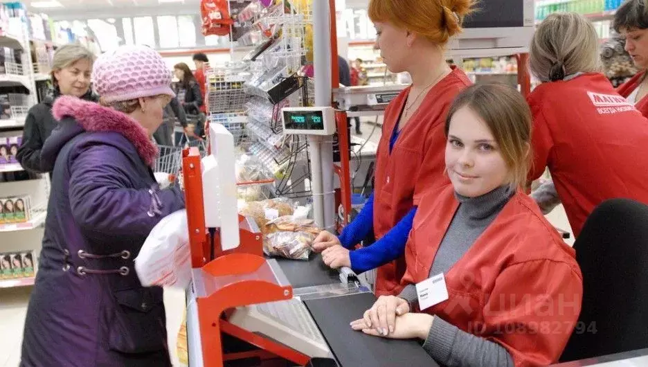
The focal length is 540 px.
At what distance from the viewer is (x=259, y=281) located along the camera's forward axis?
103 centimetres

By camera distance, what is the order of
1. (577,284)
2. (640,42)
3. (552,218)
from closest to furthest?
1. (577,284)
2. (640,42)
3. (552,218)

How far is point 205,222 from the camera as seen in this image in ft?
3.83

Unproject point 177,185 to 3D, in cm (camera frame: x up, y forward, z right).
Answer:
(-1, 162, -44)

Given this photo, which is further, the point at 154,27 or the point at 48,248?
the point at 154,27

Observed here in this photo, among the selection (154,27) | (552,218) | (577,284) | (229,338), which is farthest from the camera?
(154,27)

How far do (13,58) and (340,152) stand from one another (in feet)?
10.7

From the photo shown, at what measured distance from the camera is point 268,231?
2045 millimetres

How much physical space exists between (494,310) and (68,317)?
120 centimetres

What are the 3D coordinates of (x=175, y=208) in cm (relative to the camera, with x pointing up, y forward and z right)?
(-7, 143, -39)

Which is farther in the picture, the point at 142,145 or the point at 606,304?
the point at 142,145

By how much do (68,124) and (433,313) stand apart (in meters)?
1.16

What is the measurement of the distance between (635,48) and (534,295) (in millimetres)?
1725

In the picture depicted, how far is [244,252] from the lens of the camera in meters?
1.47

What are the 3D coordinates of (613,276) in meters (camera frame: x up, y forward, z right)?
(-0.23, 1.33, 0.71)

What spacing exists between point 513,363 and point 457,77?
35.4 inches

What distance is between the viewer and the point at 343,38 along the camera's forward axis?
12359 millimetres

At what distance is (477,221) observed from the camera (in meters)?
1.32

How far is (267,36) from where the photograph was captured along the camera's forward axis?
3166mm

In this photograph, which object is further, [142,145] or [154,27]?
[154,27]

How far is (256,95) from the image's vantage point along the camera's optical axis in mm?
3564

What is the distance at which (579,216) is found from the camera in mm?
1978

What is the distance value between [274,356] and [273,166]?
73.0 inches
